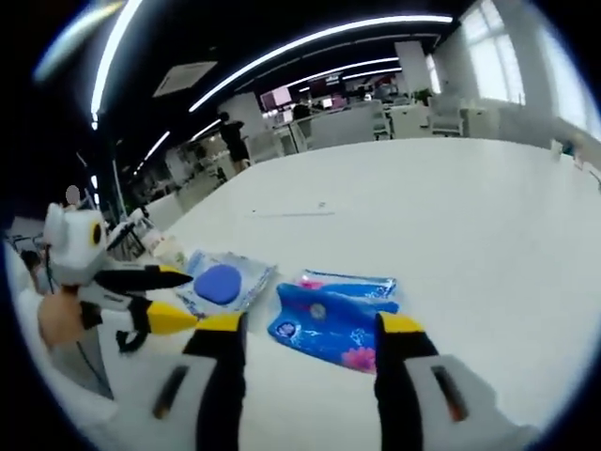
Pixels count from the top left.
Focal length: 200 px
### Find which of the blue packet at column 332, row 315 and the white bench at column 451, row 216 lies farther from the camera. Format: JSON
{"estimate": "white bench"}

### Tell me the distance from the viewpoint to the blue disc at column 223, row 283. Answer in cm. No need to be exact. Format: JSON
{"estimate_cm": 29}

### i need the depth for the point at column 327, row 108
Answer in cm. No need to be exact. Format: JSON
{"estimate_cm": 289}

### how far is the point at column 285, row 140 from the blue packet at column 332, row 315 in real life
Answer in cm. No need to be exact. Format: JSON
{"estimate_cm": 384}

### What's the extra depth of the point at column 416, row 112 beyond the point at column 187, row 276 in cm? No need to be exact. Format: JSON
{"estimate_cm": 192}

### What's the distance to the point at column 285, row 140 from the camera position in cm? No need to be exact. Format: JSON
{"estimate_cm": 354}

